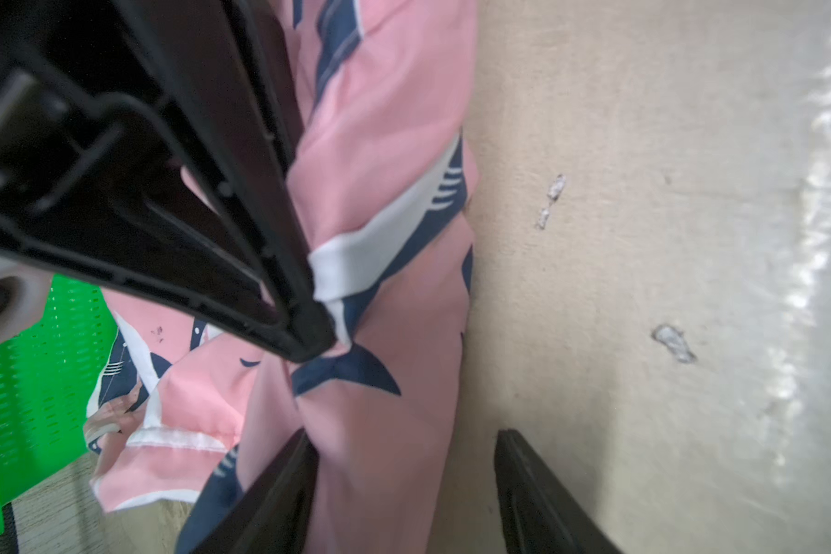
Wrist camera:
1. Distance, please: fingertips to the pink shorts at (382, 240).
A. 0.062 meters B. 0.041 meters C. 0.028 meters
A. 0.062 meters
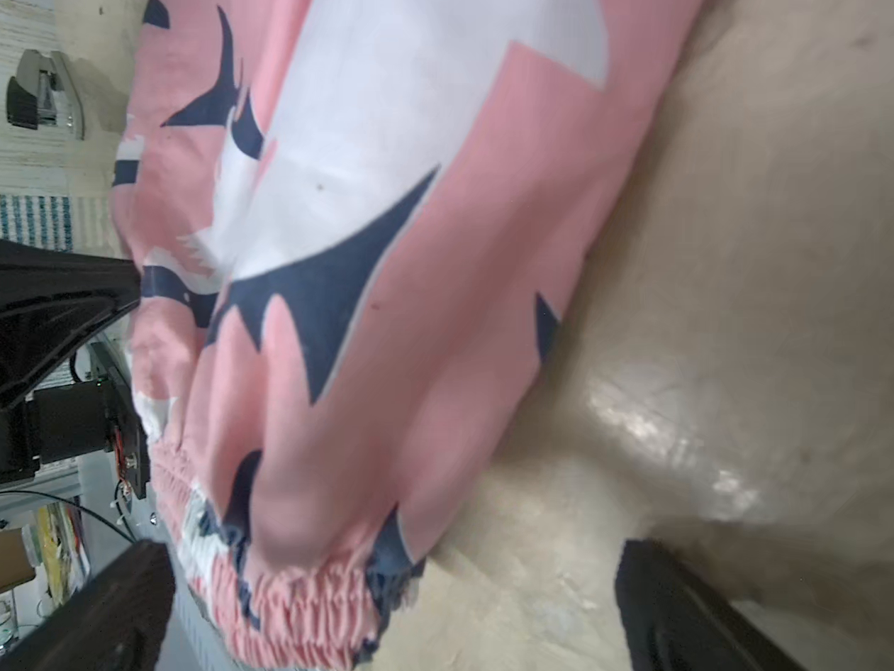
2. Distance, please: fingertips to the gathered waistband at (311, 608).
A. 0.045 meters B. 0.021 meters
B. 0.021 meters
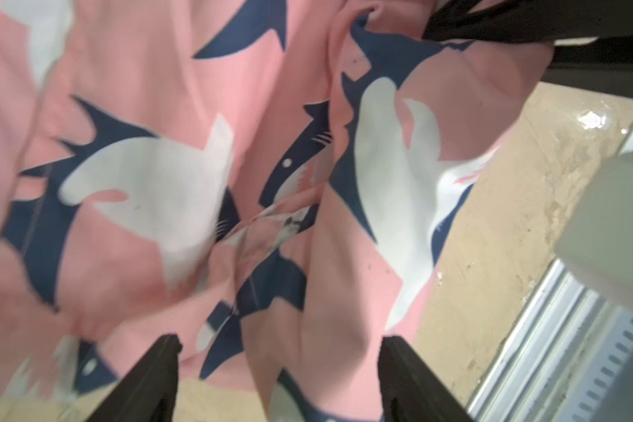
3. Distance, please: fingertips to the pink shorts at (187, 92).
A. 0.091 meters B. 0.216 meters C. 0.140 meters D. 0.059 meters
A. 0.091 meters
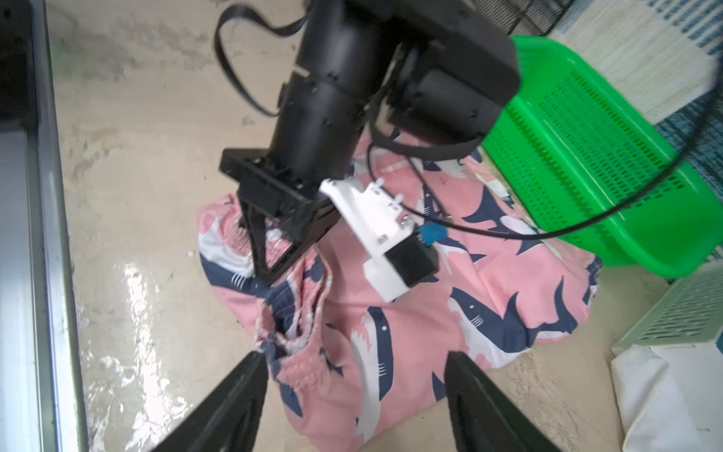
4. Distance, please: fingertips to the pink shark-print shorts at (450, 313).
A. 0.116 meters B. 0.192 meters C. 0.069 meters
B. 0.192 meters
